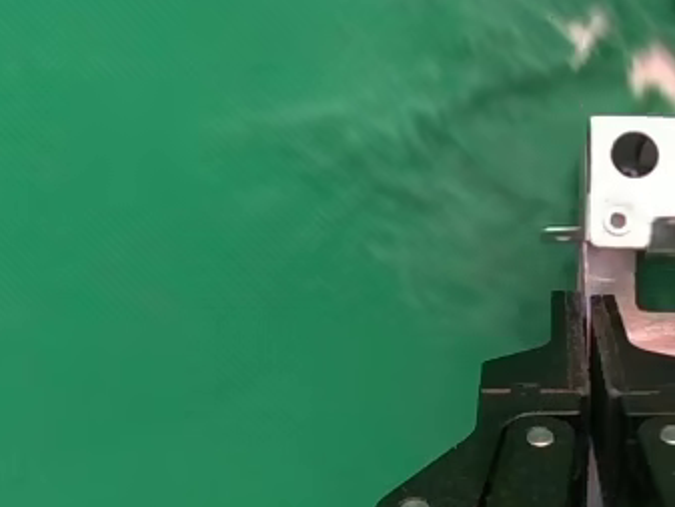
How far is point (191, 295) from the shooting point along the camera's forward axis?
0.192 metres

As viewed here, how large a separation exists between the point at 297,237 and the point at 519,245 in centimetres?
4.6

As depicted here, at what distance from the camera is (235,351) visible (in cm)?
18.9

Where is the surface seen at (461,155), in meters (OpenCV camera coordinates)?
(0.026, -0.020, 0.182)

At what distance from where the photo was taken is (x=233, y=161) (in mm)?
193

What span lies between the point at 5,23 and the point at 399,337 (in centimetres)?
10.6

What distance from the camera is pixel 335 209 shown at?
187 millimetres

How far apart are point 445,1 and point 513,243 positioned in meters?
0.053

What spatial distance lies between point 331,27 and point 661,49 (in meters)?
0.069

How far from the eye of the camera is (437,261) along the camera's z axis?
0.596ft

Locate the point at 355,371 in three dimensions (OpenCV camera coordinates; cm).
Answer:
(0.4, 2.4, 18.3)

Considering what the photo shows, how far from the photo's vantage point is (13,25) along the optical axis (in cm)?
20.6

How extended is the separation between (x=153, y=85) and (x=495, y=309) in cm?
8.6

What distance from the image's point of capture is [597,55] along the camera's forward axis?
17.8 cm

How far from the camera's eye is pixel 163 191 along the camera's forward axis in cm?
19.6

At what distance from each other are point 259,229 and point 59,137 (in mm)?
47

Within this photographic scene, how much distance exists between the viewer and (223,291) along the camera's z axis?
0.626ft

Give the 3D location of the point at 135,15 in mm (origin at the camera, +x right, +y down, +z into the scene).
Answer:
(-40, -49, 200)
